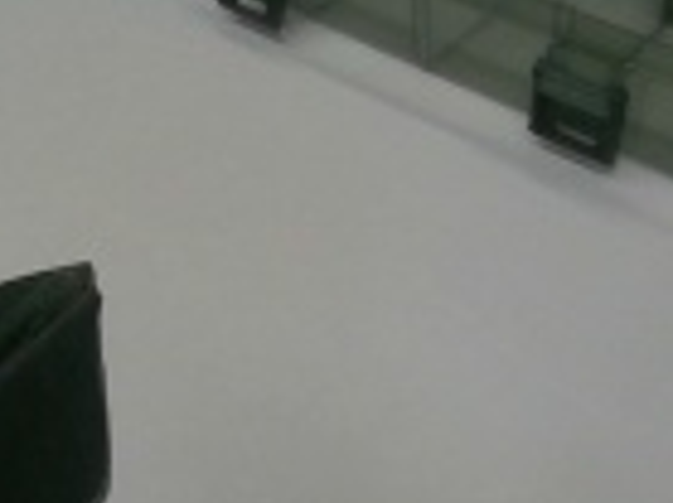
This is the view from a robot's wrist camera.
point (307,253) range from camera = 276 mm
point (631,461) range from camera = 224 mm
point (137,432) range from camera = 244 mm
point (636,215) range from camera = 274 mm
